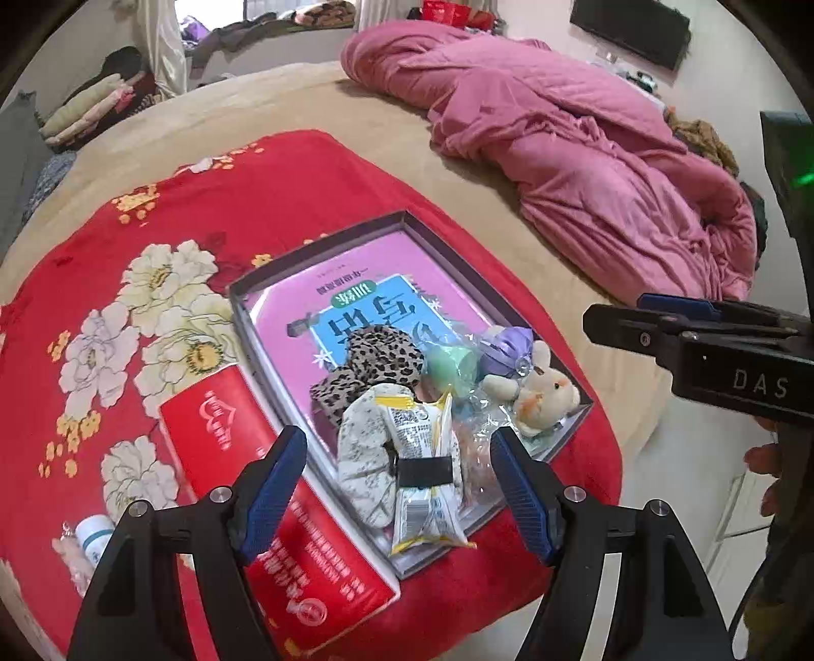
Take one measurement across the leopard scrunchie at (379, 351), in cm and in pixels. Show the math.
True size ≈ 9.3 cm
Edge pixels: (311, 399), (418, 347)
Size in pixels = sqrt((418 - 311)^2 + (399 - 347)^2) = 119 px
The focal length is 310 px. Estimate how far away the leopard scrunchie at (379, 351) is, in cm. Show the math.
Depth = focal length * true size / size in pixels = 310 * 9.3 / 119 = 24.2 cm
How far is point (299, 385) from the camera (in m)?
0.27
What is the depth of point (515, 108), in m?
0.40
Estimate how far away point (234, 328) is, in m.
0.29
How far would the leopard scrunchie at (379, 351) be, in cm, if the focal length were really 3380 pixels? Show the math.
Depth = focal length * true size / size in pixels = 3380 * 9.3 / 119 = 264.2 cm
